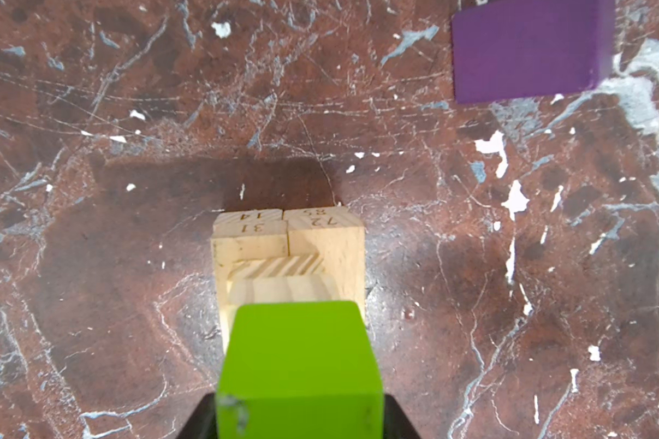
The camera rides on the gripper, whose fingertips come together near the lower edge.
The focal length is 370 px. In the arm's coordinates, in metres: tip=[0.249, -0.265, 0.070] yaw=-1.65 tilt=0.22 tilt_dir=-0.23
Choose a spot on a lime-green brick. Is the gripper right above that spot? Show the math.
Lime-green brick: pixel (300, 383)
Going straight down, the gripper lands at: (300, 421)
Offset right in the picture ≈ -0.001 m
Offset up in the picture ≈ 0.027 m
Picture right, in the arm's axes = (cos(yaw), sin(yaw)) = (cos(-1.65), sin(-1.65)) = (-0.079, -0.997)
Picture up, in the arm's axes = (-sin(yaw), cos(yaw)) = (0.997, -0.079)
Move = offset right × picture right + offset up × picture up = -0.001 × (-0.079, -0.997) + 0.027 × (0.997, -0.079) = (0.027, -0.001) m
New position = tip + move = (0.249, -0.265) + (0.027, -0.001) = (0.276, -0.266) m
Distance to move = √(0.027² + (-0.001)²) = 0.027 m
Lined up (within 0.02 m)? 0.027 ≥ 0.02, so no
